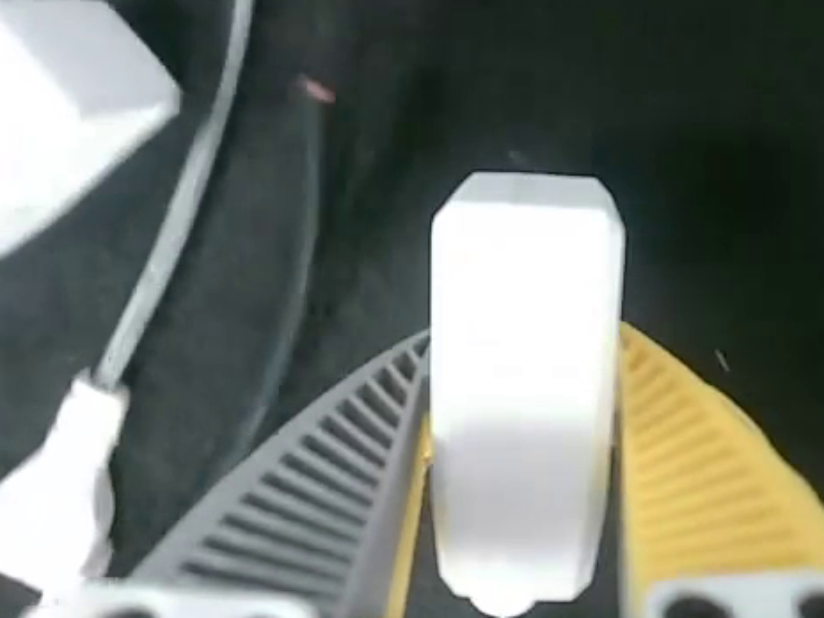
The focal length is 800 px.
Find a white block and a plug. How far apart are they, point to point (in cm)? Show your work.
White block: at (528, 245), depth: about 9.9 cm
Plug: at (39, 533), depth: about 13.8 cm
Gap across the image: about 9.7 cm
Depth gap = 13.8 - 9.9 = 3.9 cm
Distance = sqrt(gap across the image^2 + depth gap^2) = sqrt(9.7^2 + 3.9^2) = 10.5 cm
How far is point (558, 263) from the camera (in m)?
0.100
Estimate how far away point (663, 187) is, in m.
0.128
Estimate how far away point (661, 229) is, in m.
0.130
